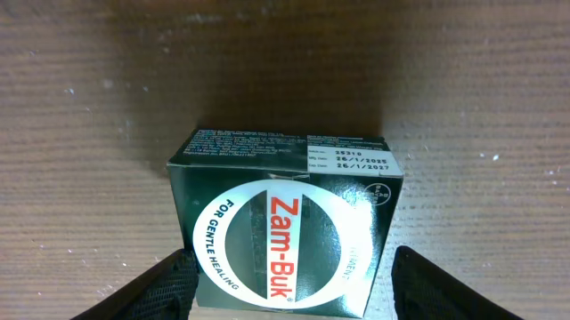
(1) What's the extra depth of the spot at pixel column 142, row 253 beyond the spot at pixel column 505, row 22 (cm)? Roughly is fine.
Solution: 5 centimeters
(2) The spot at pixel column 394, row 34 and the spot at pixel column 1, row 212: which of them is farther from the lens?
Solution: the spot at pixel column 1, row 212
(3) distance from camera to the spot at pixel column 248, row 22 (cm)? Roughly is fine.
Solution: 8 centimeters
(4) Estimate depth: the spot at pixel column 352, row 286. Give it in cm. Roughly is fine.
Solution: 10 centimeters
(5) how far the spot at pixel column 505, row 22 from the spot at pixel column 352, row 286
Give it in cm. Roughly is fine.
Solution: 9 centimeters
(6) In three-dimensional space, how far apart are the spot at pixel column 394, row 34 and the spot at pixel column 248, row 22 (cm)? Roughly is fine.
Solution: 4 centimeters
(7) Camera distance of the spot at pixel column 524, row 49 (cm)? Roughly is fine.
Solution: 8 centimeters
